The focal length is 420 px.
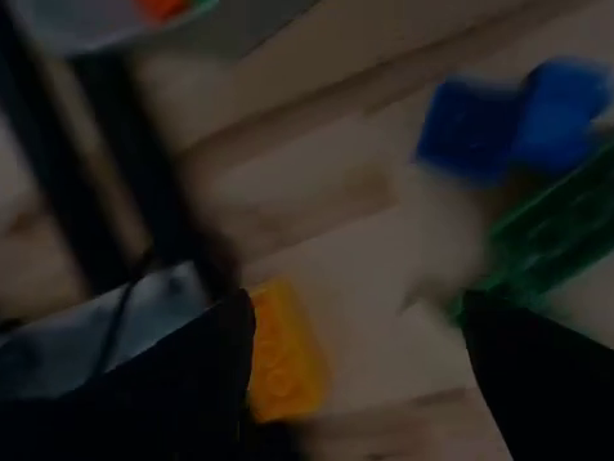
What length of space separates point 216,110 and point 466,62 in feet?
0.380

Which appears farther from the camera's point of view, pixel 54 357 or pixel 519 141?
pixel 54 357

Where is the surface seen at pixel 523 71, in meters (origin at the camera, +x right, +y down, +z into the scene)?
(0.085, -0.062, 0.159)

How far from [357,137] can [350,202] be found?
0.030 metres

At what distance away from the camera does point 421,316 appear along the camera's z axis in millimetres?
171

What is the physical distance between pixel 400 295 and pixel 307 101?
0.328 ft

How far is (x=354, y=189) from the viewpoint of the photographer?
0.191m

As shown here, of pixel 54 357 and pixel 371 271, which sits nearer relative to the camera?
pixel 371 271

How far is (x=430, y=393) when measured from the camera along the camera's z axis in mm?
200

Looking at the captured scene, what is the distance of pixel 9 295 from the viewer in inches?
10.81

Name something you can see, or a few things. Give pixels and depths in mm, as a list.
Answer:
- yellow-orange brick [285, 353]: 199 mm
- green brick [592, 211]: 142 mm

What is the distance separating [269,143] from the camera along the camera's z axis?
200 mm

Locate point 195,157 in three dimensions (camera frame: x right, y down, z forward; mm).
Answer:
(-57, -37, 215)

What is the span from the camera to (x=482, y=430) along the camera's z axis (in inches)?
7.68

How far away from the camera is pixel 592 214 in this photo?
142mm

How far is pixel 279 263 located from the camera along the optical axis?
21.3cm

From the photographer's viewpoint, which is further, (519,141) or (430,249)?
(430,249)
